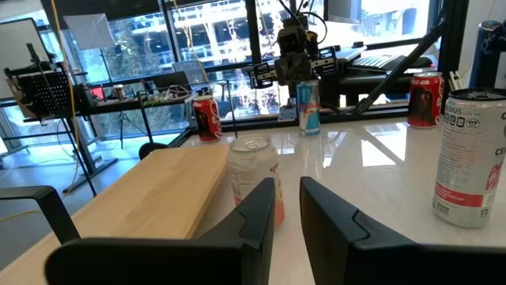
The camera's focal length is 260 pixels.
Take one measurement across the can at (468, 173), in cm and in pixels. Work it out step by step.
True span ≈ 15.6 cm
Edge pixels: (462, 226), (480, 89)
Span in pixels = √((480 − 462)² + (226 − 89)²) = 138 px
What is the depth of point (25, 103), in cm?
214.3
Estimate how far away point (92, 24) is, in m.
2.899
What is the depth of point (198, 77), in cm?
256.5
